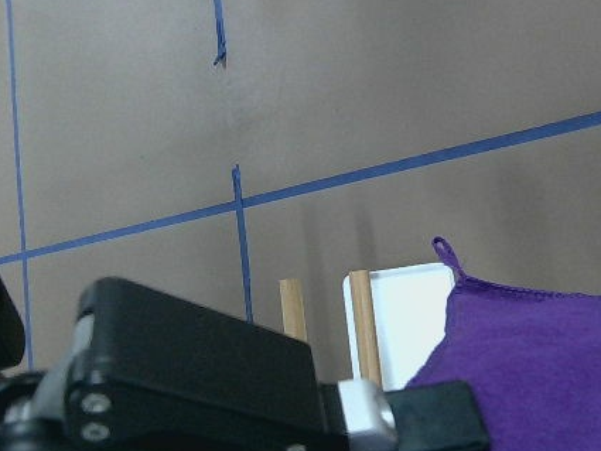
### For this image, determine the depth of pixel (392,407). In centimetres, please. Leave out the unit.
20

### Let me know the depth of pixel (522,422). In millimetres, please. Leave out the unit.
212

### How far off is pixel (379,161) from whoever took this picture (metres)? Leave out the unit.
0.58

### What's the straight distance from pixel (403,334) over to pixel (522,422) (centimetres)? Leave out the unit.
35

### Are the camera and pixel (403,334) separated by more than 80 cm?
no

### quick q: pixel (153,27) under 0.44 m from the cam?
no

